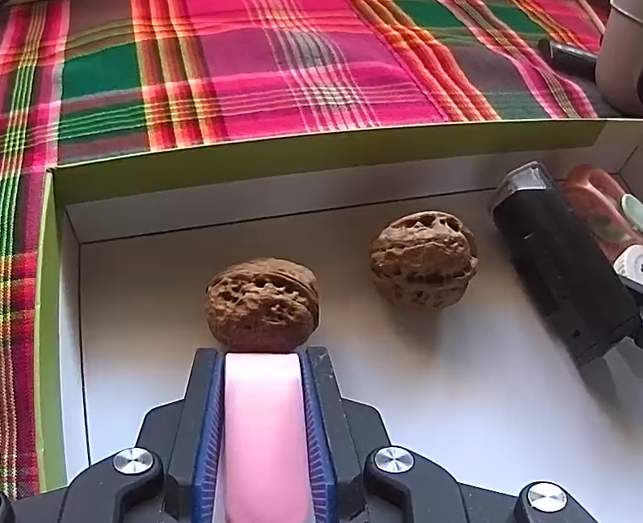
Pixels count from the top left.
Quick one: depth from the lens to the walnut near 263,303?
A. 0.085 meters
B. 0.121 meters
B.
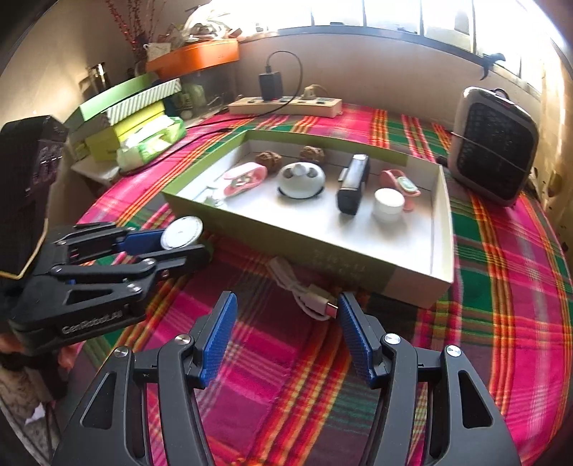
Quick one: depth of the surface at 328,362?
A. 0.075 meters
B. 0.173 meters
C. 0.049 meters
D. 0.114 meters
D.
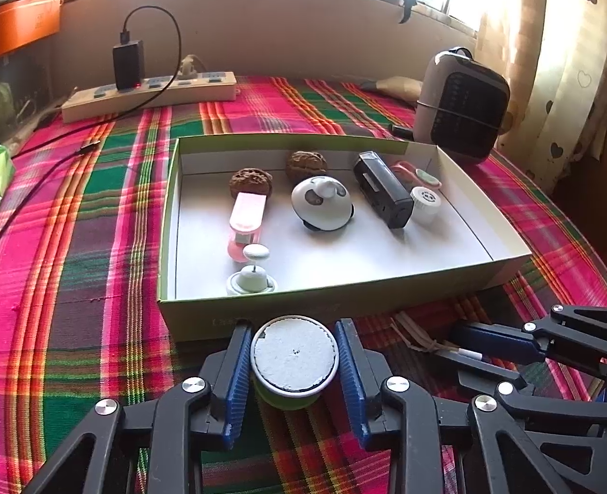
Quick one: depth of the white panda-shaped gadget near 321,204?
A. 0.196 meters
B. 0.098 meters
A.
